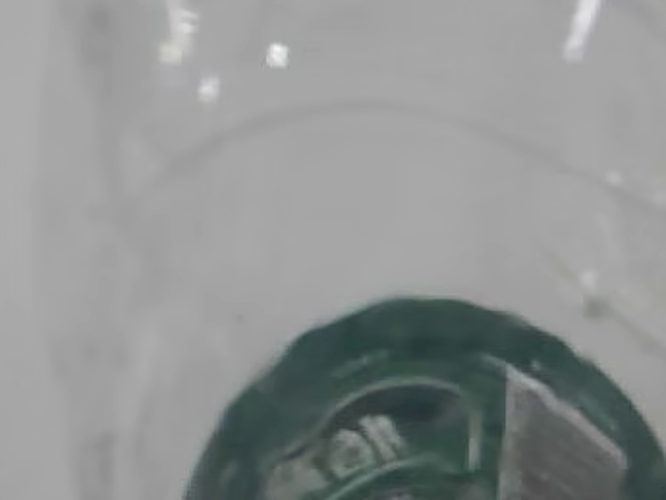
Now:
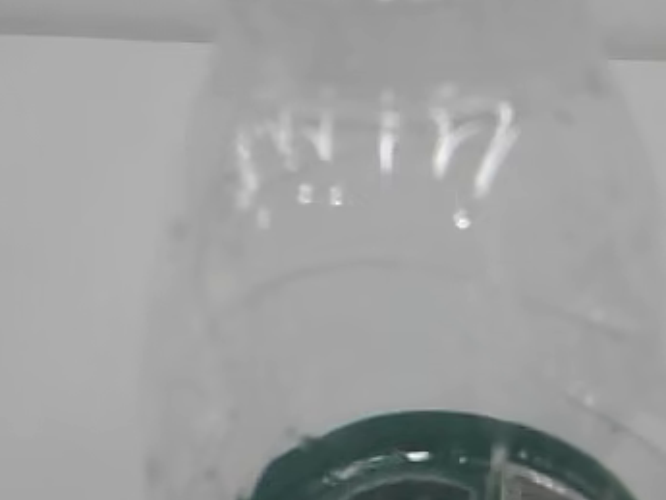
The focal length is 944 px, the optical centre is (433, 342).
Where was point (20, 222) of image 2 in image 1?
out of view
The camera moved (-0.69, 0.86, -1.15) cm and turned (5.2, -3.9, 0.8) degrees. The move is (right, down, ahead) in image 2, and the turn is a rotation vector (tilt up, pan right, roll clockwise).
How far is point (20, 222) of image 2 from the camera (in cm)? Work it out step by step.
Match in image 1: out of view, so can't triangulate
Estimated depth: about 34.0 cm
